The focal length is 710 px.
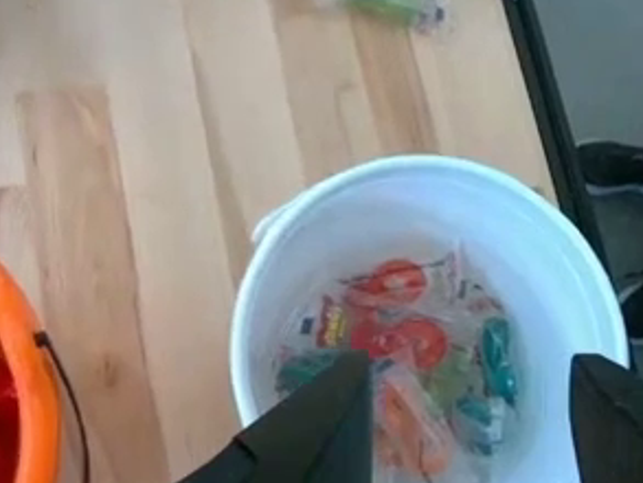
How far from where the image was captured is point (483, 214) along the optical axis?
28.7cm

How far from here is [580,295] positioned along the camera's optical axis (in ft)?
0.897

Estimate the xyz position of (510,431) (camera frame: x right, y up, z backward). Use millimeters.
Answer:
(83, -83, -301)

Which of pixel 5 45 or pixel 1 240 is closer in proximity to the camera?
pixel 1 240

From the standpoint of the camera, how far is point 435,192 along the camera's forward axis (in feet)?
0.924

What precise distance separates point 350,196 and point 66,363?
16.5cm

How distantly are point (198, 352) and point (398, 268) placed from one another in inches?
4.19

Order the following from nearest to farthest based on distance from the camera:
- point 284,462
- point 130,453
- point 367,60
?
point 284,462
point 130,453
point 367,60

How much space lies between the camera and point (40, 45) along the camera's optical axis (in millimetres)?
381

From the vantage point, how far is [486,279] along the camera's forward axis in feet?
1.042

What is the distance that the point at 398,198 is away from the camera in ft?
0.935

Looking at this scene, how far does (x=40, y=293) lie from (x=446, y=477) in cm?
20.6

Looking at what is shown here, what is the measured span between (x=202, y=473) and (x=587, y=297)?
231 millimetres

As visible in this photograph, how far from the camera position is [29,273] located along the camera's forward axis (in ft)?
1.154

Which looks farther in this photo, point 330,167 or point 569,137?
point 569,137

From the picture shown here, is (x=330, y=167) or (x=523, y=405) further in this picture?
(x=330, y=167)

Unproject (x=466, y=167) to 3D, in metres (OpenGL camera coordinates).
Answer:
(0.056, 0.028, -0.267)

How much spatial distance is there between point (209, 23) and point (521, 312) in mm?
227

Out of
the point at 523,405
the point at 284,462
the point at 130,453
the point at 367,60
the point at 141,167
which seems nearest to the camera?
the point at 284,462

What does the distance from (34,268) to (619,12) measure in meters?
1.392

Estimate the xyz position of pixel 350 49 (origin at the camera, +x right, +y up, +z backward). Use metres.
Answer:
(0.017, 0.108, -0.403)

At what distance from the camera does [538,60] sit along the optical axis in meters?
0.419

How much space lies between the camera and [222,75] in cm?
38.9
